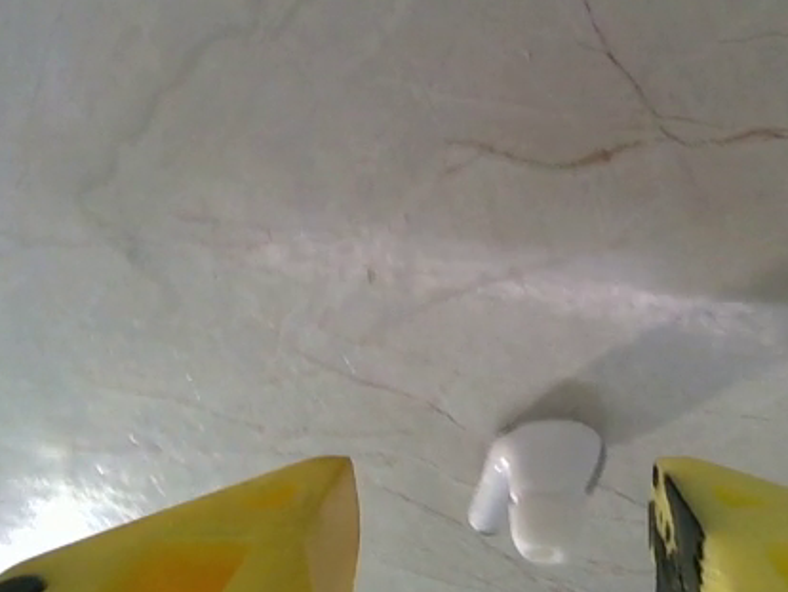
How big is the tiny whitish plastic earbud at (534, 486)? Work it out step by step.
True size ≈ 2.4 cm
Opposite edges: (514, 545), (558, 419)
Apparent size = √((558 − 514)² + (545 − 419)²) = 133 px
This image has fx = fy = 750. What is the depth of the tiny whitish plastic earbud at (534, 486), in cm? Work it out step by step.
Distance = focal length × true size / apparent size = 750 × 2.4 / 133 = 13.5 cm
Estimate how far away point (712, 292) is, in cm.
11.6
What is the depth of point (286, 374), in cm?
14.2
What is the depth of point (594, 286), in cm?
12.0
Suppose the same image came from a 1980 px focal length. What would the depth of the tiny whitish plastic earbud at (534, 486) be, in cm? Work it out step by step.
Distance = focal length × true size / apparent size = 1980 × 2.4 / 133 = 35.7 cm
